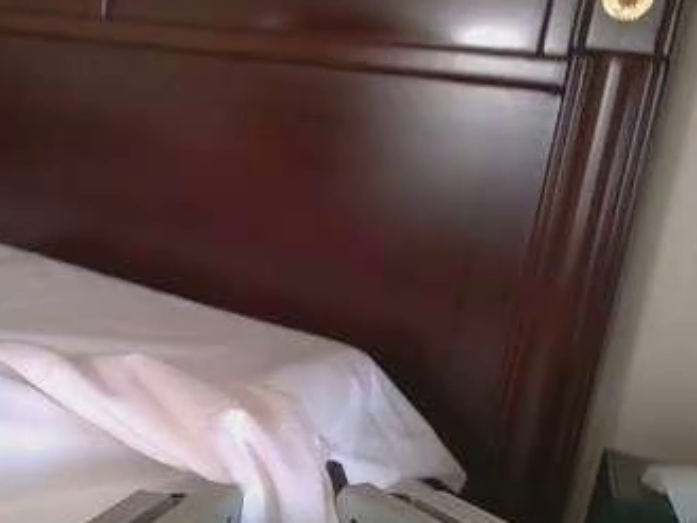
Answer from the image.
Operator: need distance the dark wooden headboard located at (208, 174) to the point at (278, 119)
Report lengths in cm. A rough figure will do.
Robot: 12
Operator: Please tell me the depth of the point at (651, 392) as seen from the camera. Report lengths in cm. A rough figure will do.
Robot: 101
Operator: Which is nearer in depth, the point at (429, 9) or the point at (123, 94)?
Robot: point at (429, 9)
